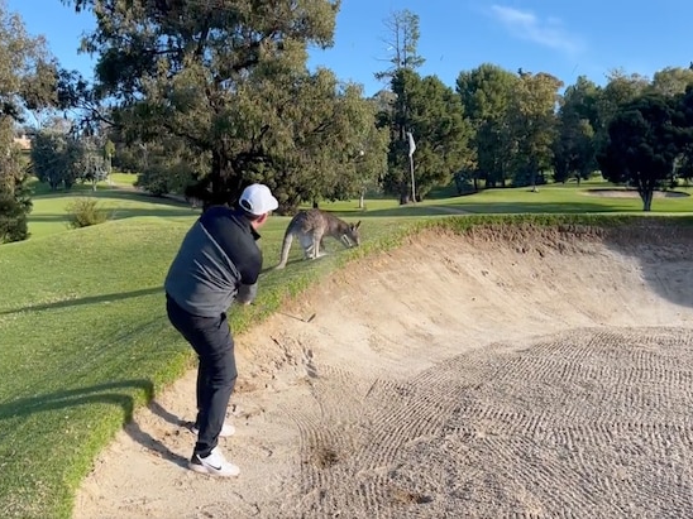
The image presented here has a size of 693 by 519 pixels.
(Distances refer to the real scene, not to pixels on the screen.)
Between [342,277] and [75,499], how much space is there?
24.5ft

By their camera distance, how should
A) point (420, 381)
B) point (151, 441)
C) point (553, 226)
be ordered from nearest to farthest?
1. point (151, 441)
2. point (420, 381)
3. point (553, 226)

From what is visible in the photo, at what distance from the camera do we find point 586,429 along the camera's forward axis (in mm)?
7240

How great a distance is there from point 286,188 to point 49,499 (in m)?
36.1

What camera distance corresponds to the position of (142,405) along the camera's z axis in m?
6.66

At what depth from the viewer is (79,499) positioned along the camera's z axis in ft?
16.4

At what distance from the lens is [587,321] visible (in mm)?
13717

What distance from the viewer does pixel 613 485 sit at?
590 centimetres

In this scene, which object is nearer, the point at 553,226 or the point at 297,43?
the point at 553,226

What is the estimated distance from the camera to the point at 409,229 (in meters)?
15.4

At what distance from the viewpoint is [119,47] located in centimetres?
3227

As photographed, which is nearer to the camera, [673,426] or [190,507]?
[190,507]

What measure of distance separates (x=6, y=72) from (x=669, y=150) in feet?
126

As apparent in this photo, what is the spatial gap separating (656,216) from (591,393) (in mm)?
10721

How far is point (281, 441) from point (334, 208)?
56401 mm

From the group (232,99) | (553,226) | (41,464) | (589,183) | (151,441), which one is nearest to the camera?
(41,464)

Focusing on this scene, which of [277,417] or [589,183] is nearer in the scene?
[277,417]

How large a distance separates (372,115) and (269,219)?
8.81 m

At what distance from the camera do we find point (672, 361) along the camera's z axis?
399 inches

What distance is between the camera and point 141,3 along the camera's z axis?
3226 centimetres

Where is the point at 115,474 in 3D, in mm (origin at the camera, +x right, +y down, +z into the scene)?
(-1886, 1756, 5528)

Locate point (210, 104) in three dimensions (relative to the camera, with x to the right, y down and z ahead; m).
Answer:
(-6.13, -7.01, 30.58)

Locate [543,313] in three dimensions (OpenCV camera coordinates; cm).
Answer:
(398, 110, 1386)
